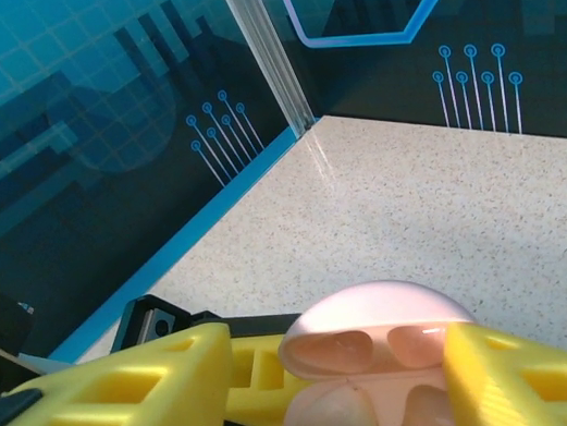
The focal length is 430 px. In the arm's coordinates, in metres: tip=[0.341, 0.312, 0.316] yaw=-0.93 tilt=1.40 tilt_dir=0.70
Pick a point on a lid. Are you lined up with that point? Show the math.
Lid: pixel (384, 326)
Where the gripper would land, going straight down: (339, 348)
Error right in the image ≈ 0.010 m
Error up in the image ≈ 0.002 m
Image right, in the arm's axes = (cos(yaw), sin(yaw)) = (cos(-0.93), sin(-0.93)) = (0.598, -0.802)
Image up, in the arm's axes = (-sin(yaw), cos(yaw)) = (0.802, 0.598)
Move = error right × image right + error up × image up = 0.010 × (0.598, -0.802) + 0.002 × (0.802, 0.598) = (0.008, -0.007) m
Goal = tip + move = (0.341, 0.312) + (0.008, -0.007) = (0.349, 0.305) m
Distance to move = √(0.008² + (-0.007)²) = 0.011 m
Lined up (within 0.02 m)? 0.011 < 0.02, so yes
